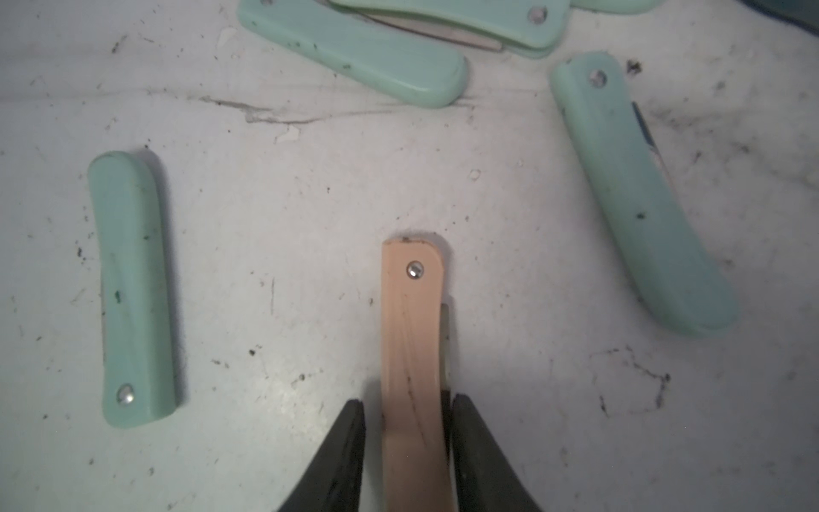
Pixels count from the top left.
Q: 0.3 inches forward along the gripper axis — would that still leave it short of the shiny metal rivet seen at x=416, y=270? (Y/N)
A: Y.
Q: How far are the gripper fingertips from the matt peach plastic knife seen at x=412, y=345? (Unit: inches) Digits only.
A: 0.9
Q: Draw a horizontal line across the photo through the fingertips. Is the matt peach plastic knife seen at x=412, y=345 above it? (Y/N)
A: Y.
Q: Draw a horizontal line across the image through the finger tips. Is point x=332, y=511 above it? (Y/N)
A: N.
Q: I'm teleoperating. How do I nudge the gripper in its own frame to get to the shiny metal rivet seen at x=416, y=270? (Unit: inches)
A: 0.1 to the right; 1.6 up; 0.8 forward
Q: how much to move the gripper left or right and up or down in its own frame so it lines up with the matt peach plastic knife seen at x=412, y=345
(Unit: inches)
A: 0.1 to the right; 0.9 up
